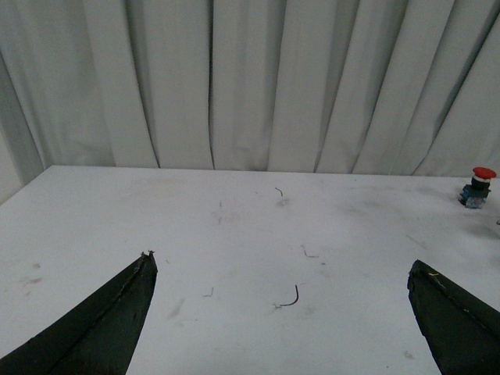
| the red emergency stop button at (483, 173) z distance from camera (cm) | 58.5 |
